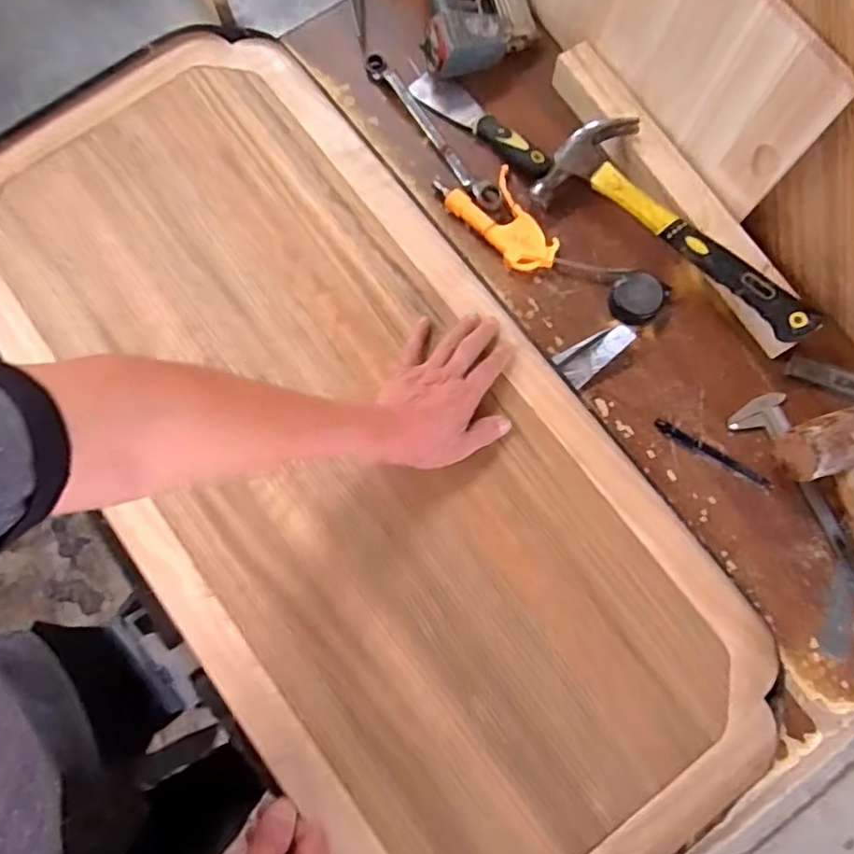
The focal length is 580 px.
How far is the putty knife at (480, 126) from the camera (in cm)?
68.9
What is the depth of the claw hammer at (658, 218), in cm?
64.6
